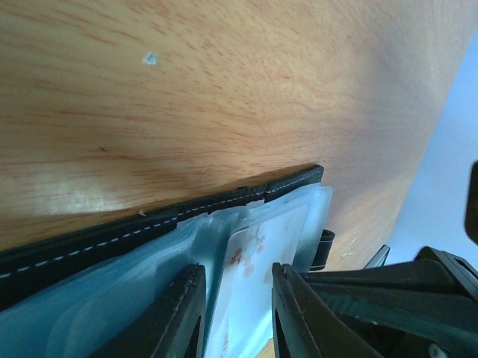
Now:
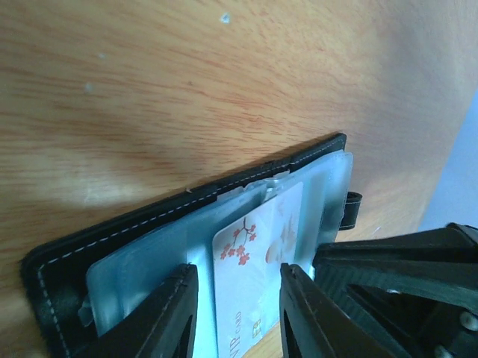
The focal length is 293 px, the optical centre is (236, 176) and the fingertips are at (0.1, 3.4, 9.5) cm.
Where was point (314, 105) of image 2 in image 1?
[281, 139]
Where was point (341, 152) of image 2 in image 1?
[319, 185]
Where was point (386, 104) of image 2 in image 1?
[362, 122]
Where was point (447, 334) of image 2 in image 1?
out of view
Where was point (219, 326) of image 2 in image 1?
out of view
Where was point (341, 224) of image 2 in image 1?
[313, 263]
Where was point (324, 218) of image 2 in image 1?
[296, 259]
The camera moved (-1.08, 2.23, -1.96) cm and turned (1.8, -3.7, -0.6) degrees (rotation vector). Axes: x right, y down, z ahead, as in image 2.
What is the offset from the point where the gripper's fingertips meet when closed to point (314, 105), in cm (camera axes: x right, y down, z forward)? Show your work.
Match in image 1: (281, 139)
Lens distortion: small
Without the rotation = (281, 139) rotated by (-1.8, 3.7, 0.6) degrees = (301, 149)
Disparity in y = 149 − 105 = 44 px
Pixels from centre = 149 − 176 = -27 px
Depth = (focal length × move down − pixels from centre × move ahead) / disparity = (293 × 2.23 − (-27) × (-1.96)) / 44 = (653.39 − 52.92) / 44 = 600.47 / 44 = 13.6 cm
Right of the camera = (x − centre x) × depth / focal length = (314 − 236) × 13.6 / 293 = 3.6 cm
Down from the camera = (y − centre y) × depth / focal length = (105 − 176) × 13.6 / 293 = -3.3 cm
From the fingertips = (right, down, depth) − fingertips = (3.6, -3.3, 13.6) − (0.1, 3.4, 9.5) = (3.5, -6.7, 4.1) cm
Would the fingertips close on that exact spot? no
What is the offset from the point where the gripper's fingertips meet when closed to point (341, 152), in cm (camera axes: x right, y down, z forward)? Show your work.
Match in image 1: (319, 185)
Lens distortion: small
Without the rotation = (319, 185) rotated by (-1.8, 3.7, 0.6) degrees = (340, 196)
Disparity in y = 196 − 152 = 44 px
Pixels from centre = 196 − 176 = 20 px
Depth = (focal length × move down − pixels from centre × move ahead) / disparity = (293 × 2.23 − 20 × (-1.96)) / 44 = (653.39 − (-39.2)) / 44 = 692.59 / 44 = 15.7 cm
Right of the camera = (x − centre x) × depth / focal length = (341 − 236) × 15.7 / 293 = 5.6 cm
Down from the camera = (y − centre y) × depth / focal length = (152 − 176) × 15.7 / 293 = -1.3 cm
From the fingertips = (right, down, depth) − fingertips = (5.6, -1.3, 15.7) − (0.1, 3.4, 9.5) = (5.5, -4.7, 6.2) cm
Would the fingertips close on that exact spot? no
